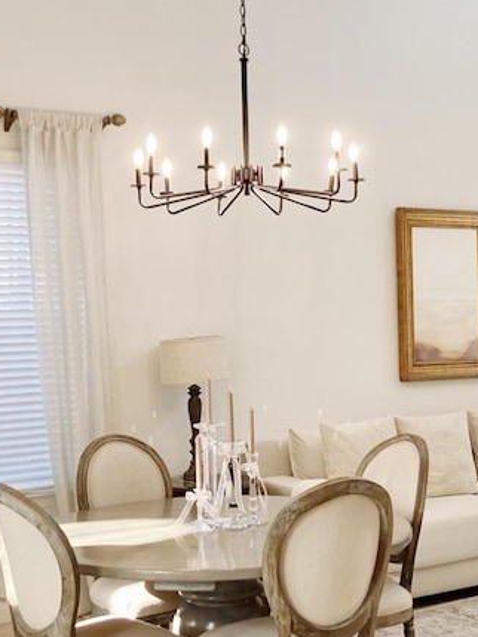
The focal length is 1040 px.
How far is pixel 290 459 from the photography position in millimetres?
5691

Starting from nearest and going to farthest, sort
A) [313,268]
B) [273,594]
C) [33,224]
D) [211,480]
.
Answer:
1. [273,594]
2. [211,480]
3. [33,224]
4. [313,268]

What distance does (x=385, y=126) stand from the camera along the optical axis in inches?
252

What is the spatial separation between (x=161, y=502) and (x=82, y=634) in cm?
105

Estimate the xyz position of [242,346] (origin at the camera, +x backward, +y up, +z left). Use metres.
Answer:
(-5.82, -0.16, -0.02)

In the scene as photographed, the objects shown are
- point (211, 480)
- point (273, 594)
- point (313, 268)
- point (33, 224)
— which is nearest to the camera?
point (273, 594)

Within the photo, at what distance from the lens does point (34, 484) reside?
5238 mm

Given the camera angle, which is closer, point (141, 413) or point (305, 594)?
point (305, 594)

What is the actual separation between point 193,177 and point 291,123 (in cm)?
73

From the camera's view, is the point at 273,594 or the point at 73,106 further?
the point at 73,106

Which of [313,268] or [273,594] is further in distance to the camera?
[313,268]

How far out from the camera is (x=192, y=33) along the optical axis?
5747 millimetres

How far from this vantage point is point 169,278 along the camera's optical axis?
221 inches

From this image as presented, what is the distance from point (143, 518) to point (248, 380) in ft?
6.68

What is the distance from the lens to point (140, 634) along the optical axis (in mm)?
3227

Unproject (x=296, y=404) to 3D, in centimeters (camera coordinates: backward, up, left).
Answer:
(-600, -49, -33)

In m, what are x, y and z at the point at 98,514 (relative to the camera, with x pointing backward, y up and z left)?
(-3.99, -0.75, 0.53)

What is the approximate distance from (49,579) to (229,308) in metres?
2.95

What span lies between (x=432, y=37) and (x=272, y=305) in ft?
7.05

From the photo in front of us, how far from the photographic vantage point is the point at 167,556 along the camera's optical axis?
321cm

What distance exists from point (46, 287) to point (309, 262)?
5.44 feet

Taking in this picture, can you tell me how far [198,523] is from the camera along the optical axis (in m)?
3.72

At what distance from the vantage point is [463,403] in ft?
21.9
